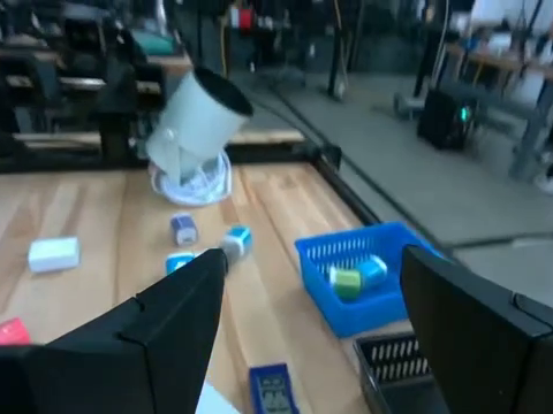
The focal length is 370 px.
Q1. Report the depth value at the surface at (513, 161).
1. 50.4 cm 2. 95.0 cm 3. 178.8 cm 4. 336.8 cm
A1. 4.

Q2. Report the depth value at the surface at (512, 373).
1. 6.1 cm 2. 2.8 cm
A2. 1.

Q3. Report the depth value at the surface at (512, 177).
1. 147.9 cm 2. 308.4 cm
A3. 2.

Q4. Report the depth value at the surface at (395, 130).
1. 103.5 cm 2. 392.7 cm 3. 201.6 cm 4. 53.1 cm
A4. 2.

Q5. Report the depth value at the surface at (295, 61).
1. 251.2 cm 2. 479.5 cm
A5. 2.

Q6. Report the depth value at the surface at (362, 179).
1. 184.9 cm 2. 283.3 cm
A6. 2.

